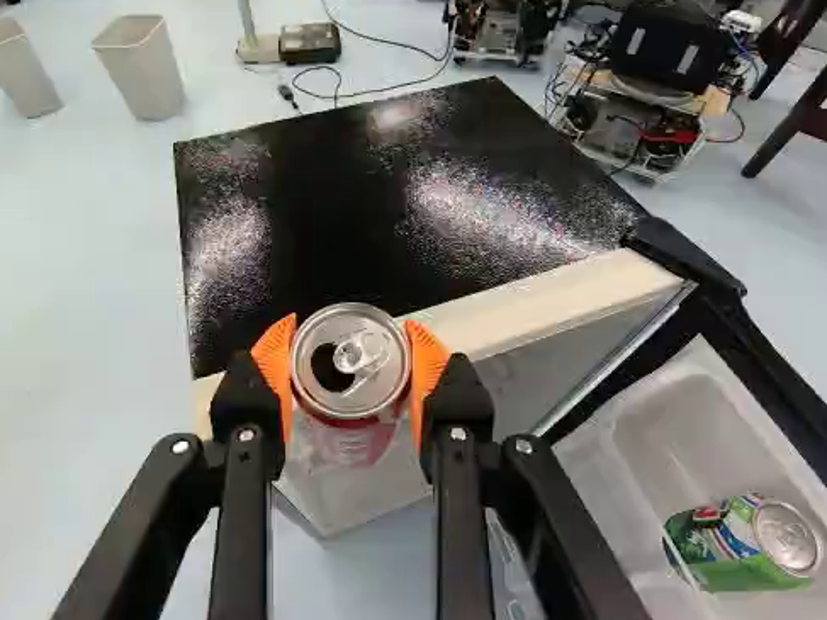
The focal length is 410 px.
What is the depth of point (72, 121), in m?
2.060
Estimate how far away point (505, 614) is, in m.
0.828
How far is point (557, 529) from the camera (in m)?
0.098
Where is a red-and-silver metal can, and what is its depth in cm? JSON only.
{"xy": [348, 352], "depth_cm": 18.8}
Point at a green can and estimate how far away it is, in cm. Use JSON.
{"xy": [749, 541], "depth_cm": 29.1}
